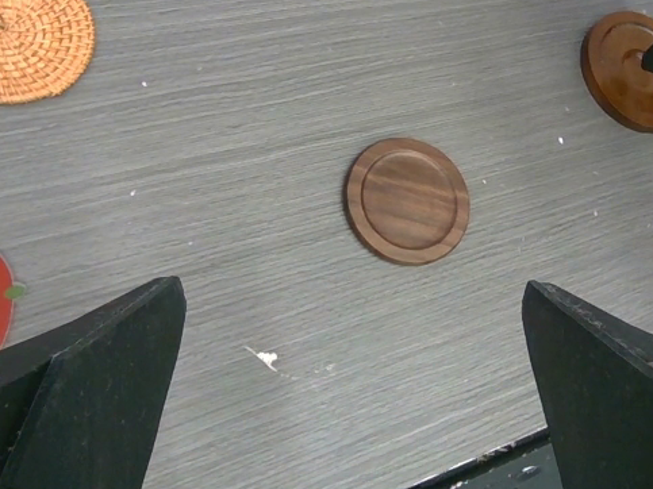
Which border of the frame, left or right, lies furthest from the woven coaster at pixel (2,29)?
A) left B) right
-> B)
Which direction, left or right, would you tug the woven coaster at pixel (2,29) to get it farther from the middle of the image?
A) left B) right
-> A)
